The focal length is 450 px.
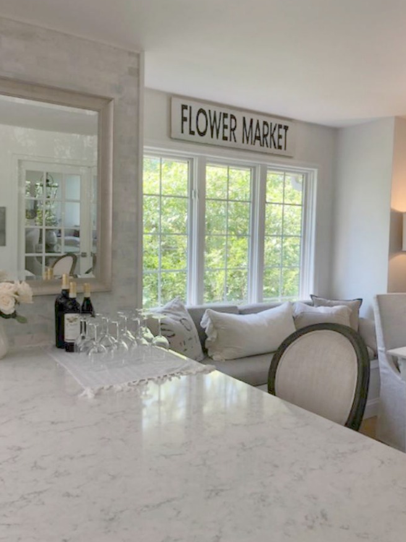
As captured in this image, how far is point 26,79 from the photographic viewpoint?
2.10 m

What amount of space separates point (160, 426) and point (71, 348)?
937 mm

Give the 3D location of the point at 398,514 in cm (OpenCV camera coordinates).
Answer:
(36, 45, 85)

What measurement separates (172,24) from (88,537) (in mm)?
2135

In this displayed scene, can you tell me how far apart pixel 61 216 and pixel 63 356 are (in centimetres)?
72

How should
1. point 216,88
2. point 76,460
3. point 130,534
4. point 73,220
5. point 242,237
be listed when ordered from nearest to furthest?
point 130,534
point 76,460
point 73,220
point 216,88
point 242,237

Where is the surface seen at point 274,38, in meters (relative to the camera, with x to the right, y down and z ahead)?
(0.36, -1.18, 2.30)

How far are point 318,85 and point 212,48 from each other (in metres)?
0.94

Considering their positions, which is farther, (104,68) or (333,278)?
(333,278)

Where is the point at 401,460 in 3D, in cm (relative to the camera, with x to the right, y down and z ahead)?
(46, 44, 105)

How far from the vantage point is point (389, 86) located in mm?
3009

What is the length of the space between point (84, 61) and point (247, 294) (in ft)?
7.86

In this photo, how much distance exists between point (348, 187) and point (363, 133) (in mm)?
484

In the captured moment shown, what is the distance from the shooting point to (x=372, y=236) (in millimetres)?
3995

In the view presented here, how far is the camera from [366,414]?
3.49 meters

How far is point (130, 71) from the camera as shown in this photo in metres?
2.41

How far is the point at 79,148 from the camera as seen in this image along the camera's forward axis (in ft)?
7.53

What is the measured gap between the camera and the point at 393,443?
9.02 ft

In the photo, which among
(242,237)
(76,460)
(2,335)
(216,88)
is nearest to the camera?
(76,460)

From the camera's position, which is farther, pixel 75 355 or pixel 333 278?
pixel 333 278

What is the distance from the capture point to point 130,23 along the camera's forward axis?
2137 mm

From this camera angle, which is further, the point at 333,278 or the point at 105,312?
the point at 333,278

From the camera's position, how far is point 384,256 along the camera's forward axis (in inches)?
153
